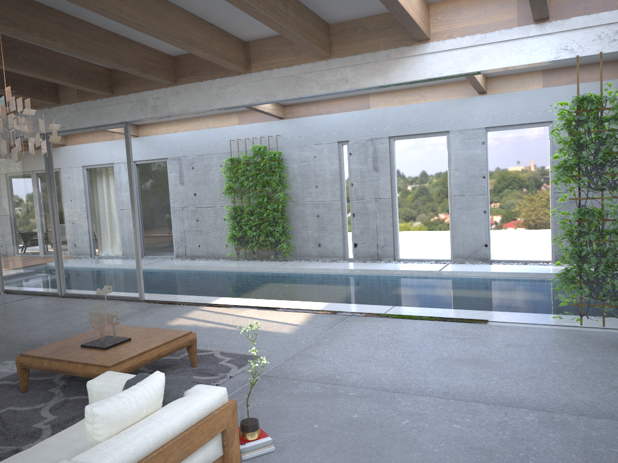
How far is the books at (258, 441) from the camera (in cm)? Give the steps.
Opposite edges: (239, 442), (271, 438)
Real size ≈ 20.8 cm
Apparent size = √((271 - 239)² + (442 - 438)²) = 32 px
Focal length ≈ 540 px
Depth = focal length × real size / apparent size = 540 × 20.8 / 32 = 351.0 cm
